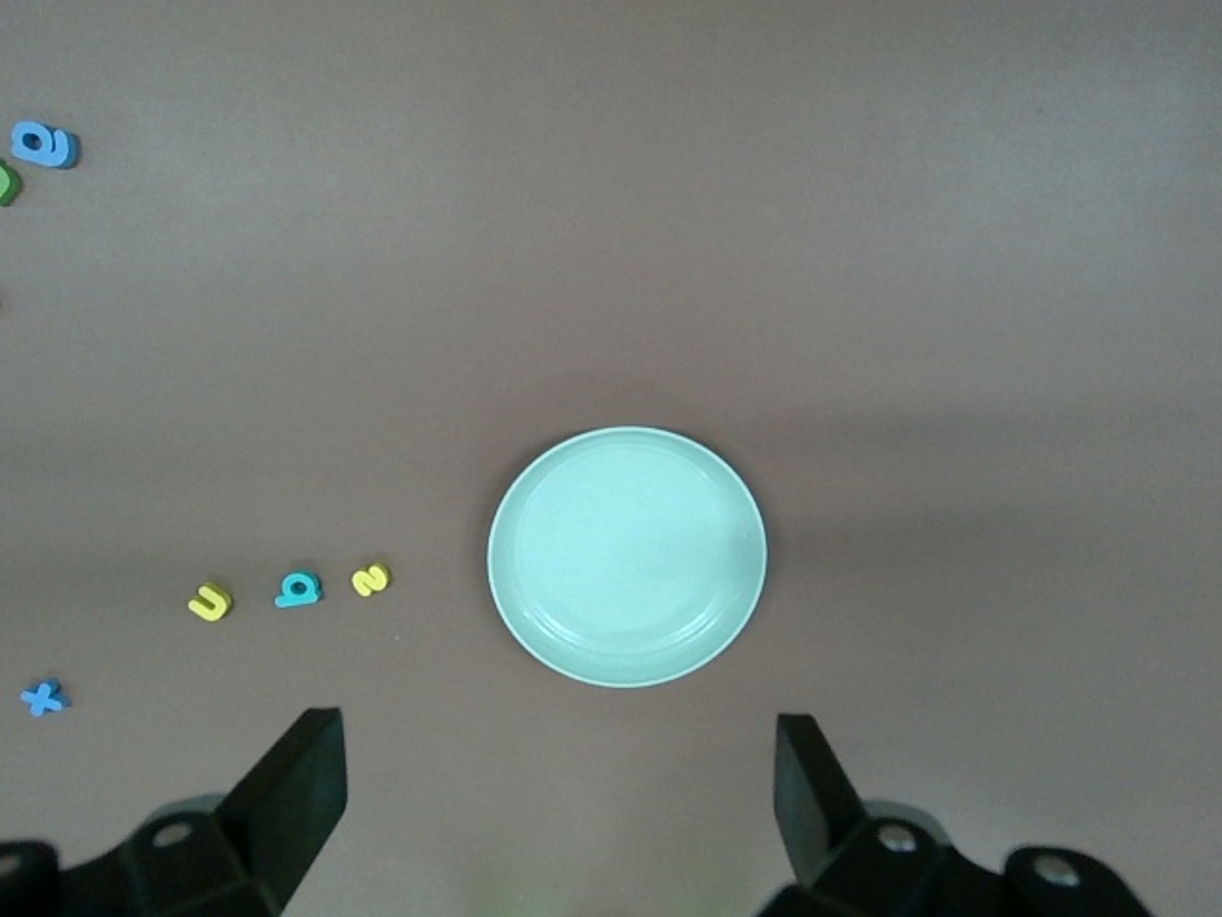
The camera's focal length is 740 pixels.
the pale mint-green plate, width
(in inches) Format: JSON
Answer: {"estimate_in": 7.7}
